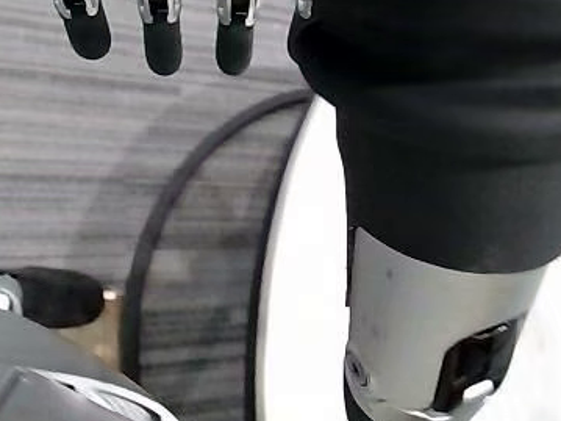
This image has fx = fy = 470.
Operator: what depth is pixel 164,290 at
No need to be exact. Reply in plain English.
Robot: Its depth is about 24 inches.
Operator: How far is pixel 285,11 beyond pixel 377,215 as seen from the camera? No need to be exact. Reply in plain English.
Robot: Close to 26 inches.
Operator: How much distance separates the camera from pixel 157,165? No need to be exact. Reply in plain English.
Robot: 24 inches or so.
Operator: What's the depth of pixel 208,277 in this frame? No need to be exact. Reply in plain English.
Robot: Estimated at 25 inches.
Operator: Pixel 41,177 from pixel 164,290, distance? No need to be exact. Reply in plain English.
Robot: Somewhere around 8 inches.
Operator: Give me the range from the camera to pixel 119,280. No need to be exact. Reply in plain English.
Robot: Somewhere near 23 inches.
